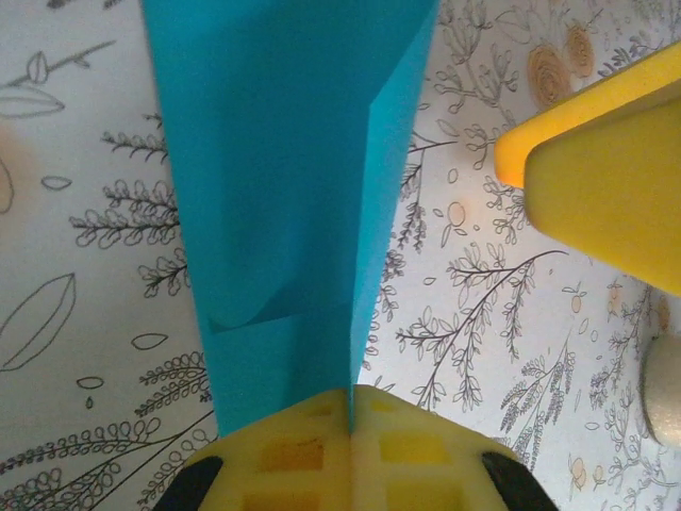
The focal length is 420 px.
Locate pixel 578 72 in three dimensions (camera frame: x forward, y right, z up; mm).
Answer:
(211, 120, 94)

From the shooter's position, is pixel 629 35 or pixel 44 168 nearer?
pixel 44 168

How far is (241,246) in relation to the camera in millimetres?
103

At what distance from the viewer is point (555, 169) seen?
70 mm

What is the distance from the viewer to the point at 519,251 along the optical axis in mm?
170

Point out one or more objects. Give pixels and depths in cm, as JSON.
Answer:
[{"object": "paper plane", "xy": [277, 160], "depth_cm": 11.0}]

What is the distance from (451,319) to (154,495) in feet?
0.33

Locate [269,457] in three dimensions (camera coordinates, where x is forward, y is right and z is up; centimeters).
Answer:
(6.7, -1.2, -3.3)

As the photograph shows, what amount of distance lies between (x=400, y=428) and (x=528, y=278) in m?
0.12

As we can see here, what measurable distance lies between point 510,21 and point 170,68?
151 mm

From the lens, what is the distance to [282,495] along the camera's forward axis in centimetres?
5.9

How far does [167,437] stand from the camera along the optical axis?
0.296 feet

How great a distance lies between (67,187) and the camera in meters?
0.08

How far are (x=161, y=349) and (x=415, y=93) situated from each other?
0.11 m

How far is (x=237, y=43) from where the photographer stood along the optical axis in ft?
0.34

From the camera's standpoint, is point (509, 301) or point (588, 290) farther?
point (588, 290)

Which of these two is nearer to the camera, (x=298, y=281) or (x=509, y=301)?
(x=298, y=281)

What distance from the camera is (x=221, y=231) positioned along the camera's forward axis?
0.330ft
